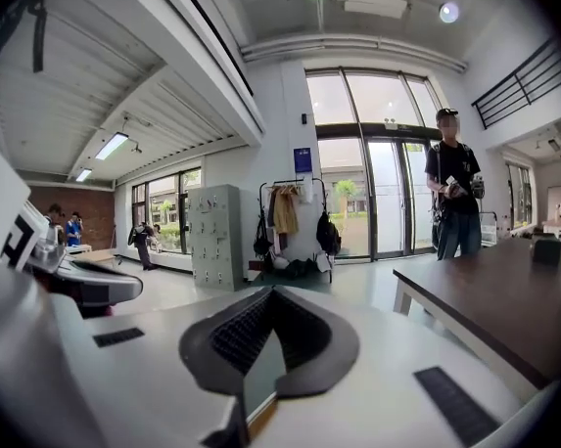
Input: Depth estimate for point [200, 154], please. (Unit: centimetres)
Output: 266.1
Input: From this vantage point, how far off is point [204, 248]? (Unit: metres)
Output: 2.385
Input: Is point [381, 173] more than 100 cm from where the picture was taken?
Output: Yes.
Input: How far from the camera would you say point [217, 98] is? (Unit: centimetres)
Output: 122.7
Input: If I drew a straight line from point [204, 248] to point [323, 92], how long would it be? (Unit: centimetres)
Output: 396.7
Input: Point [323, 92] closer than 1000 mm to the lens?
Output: No.
